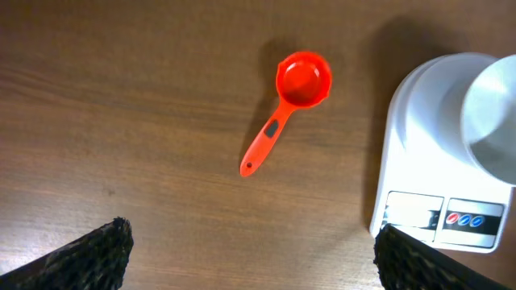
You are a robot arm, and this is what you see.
left-right and up-down from the gripper's centerline to the scoop located at (303, 76) - right 5 cm, then up 1 cm
the scoop located at (303, 76) offset from the jaw tips along pointing direction - 23 cm
the scale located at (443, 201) approach depth from the jaw tips - 17 cm
the scale L-R distance from jaws - right 21 cm
